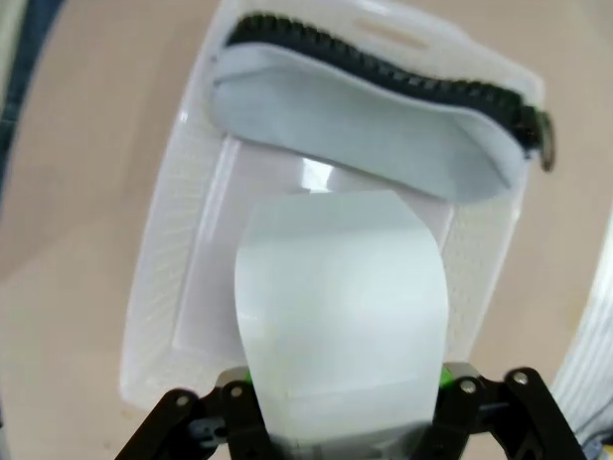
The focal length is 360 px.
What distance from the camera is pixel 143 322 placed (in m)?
0.213

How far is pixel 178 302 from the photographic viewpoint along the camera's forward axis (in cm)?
27.0

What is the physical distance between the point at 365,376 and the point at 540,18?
0.373 metres

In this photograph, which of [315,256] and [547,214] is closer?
[315,256]

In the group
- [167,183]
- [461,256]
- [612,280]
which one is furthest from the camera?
[612,280]

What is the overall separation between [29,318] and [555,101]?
1.816 feet

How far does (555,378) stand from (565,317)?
68 mm

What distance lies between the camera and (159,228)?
20.6 cm

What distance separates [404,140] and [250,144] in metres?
0.119

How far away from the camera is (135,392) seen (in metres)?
0.208

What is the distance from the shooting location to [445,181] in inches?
8.32

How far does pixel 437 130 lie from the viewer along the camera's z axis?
193 millimetres

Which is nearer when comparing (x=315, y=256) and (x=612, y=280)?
(x=315, y=256)

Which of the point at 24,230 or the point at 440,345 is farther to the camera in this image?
the point at 24,230

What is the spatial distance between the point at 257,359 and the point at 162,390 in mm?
185

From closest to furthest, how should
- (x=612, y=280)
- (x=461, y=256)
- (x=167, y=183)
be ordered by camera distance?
1. (x=167, y=183)
2. (x=461, y=256)
3. (x=612, y=280)

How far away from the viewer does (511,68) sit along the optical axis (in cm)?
19.1

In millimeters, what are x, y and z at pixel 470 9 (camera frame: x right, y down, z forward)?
(147, -199, 258)

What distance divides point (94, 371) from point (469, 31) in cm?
46.2

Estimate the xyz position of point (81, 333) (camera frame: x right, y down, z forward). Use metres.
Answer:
(-0.209, 0.095, 0.280)

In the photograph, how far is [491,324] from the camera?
281mm

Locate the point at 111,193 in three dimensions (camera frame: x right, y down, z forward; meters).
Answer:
(-0.163, -0.031, 0.271)

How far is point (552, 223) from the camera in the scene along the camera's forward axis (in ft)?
0.900
